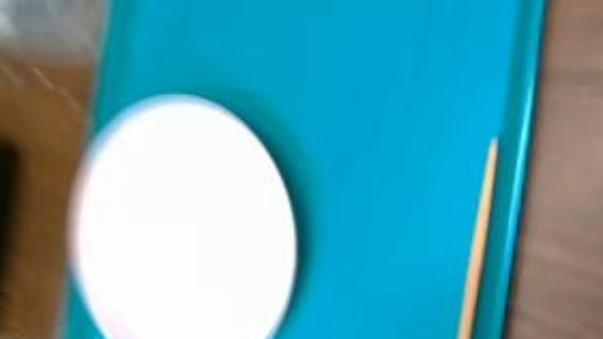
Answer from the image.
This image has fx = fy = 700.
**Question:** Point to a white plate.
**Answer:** 185,241

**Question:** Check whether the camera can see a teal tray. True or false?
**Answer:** True

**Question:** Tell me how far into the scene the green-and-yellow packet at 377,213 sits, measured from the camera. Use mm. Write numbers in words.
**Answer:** Not in this picture

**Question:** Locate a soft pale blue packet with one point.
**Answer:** Not in view

